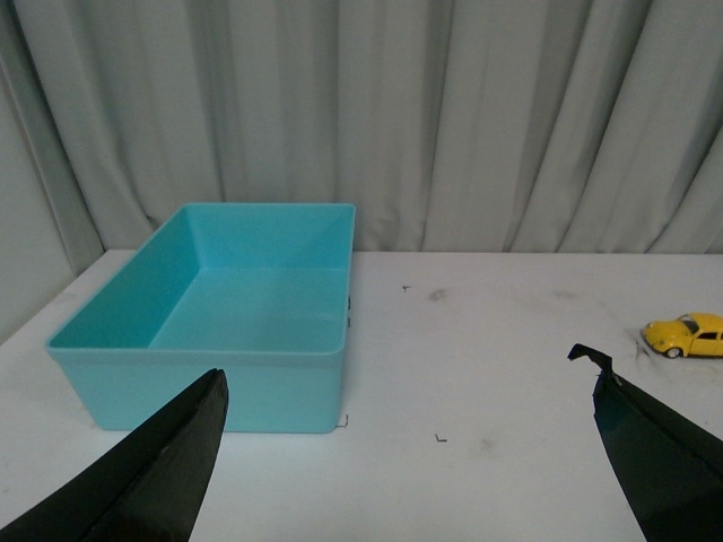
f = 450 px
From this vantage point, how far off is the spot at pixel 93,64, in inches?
I'd say 21.4 inches.
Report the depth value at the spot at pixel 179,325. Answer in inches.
Close to 21.5 inches.
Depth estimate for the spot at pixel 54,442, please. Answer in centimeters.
The depth is 39.8 centimeters.
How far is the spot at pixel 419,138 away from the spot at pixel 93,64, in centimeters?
Approximately 41.2 centimeters.
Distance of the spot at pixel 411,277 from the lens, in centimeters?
66.0 centimeters from the camera.
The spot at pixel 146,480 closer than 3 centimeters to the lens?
No.
